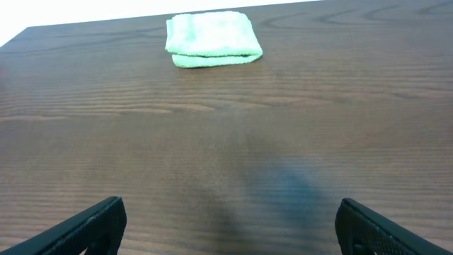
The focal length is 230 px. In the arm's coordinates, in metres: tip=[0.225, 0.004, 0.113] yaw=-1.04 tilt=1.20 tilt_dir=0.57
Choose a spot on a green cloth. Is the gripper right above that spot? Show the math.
Green cloth: at (211, 38)
Where the gripper would land: below the image
Gap right in the image ≈ -0.035 m
Gap up in the image ≈ 0.323 m
Image right, in the arm's axes = (cos(yaw), sin(yaw)) = (cos(-1.04), sin(-1.04)) = (0.506, -0.862)
Image up, in the arm's axes = (-sin(yaw), cos(yaw)) = (0.862, 0.506)
Move = gap right · image right + gap up · image up = -0.035 · (0.506, -0.862) + 0.323 · (0.862, 0.506) = (0.261, 0.194) m
New position = tip + move = (0.225, 0.004) + (0.261, 0.194) = (0.486, 0.198) m
Length of the move = √(0.261² + 0.194²) = 0.325 m
Lined up (within 0.02 m)? 0.325 ≥ 0.02, so no
